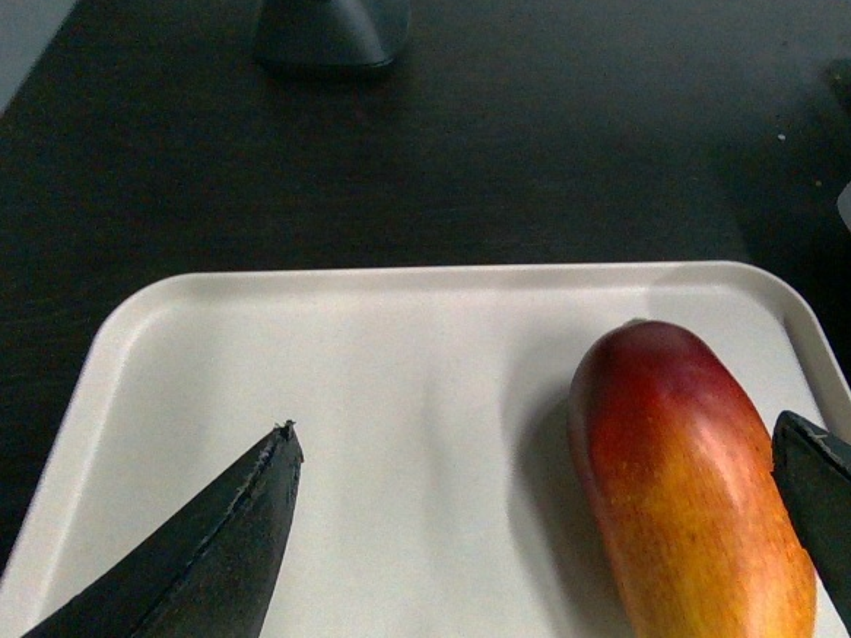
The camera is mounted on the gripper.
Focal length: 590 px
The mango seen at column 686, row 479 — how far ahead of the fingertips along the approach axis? 1.3 in.
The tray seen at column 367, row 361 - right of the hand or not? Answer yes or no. No.
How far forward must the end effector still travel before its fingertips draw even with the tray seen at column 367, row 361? 4.7 in.
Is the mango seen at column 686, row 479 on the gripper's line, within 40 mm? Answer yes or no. No.
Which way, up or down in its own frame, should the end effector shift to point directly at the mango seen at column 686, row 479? Down.
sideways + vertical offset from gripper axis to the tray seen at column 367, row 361 Left by 2.2 in; down by 2.9 in.
